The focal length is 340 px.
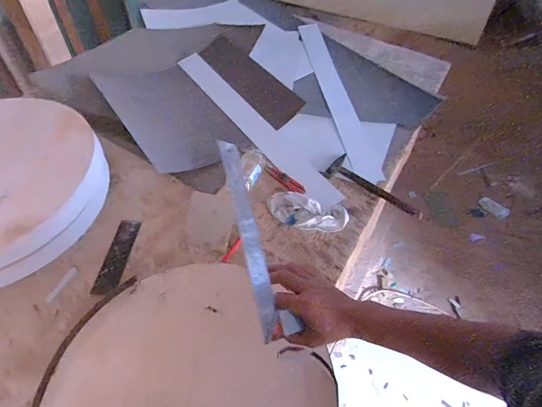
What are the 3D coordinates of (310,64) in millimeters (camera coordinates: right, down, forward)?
(141, -491, 1204)

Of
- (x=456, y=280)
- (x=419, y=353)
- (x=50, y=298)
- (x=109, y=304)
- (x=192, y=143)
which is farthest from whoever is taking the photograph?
(x=456, y=280)

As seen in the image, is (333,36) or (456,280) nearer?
(333,36)

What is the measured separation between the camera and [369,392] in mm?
1266

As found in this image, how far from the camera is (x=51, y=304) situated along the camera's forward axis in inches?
29.68

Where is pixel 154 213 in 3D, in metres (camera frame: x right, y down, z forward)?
(-0.291, 0.024, 0.876)

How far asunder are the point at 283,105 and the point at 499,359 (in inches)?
37.63

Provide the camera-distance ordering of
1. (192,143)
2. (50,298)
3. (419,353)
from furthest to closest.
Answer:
(192,143) > (50,298) > (419,353)

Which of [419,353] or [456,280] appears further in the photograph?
[456,280]

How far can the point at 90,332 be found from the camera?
64.5 cm

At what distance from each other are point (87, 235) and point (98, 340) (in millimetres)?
296

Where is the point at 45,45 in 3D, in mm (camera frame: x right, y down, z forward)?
(-953, -671, 1537)

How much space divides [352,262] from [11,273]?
122.2cm

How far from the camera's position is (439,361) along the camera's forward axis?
0.448 metres

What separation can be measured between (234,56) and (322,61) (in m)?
0.300

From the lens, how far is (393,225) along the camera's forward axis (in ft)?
5.025

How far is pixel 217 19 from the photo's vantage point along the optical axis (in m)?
1.490

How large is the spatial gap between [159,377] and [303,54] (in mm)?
1096

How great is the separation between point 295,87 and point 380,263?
89.5cm

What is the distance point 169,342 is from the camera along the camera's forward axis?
2.090ft

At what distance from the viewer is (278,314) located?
0.467 m

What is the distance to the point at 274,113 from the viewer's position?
3.836ft

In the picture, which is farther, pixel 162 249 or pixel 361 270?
pixel 361 270
